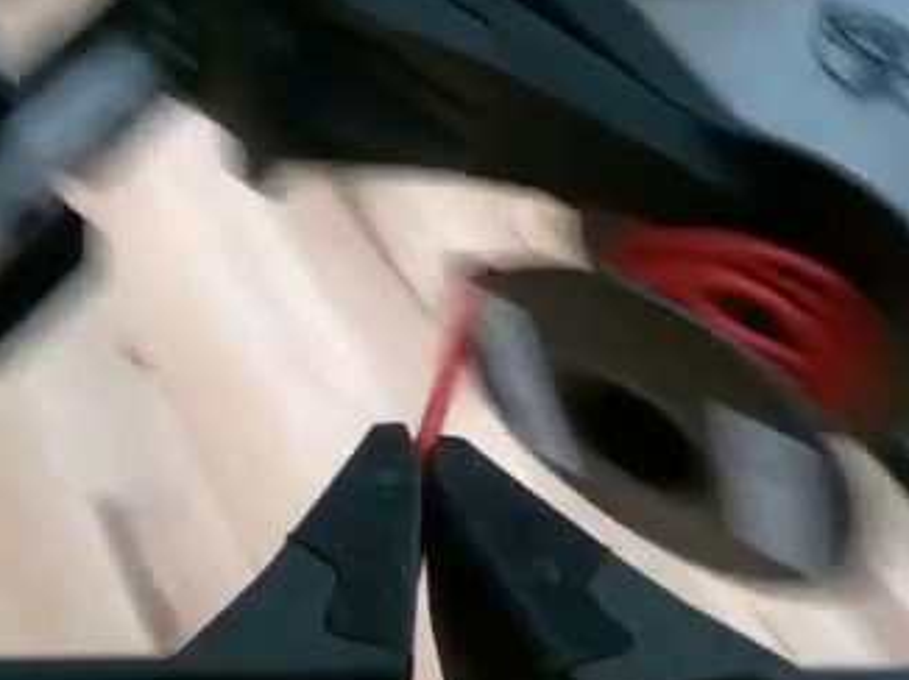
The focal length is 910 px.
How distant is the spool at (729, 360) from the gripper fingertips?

Around 4.5cm

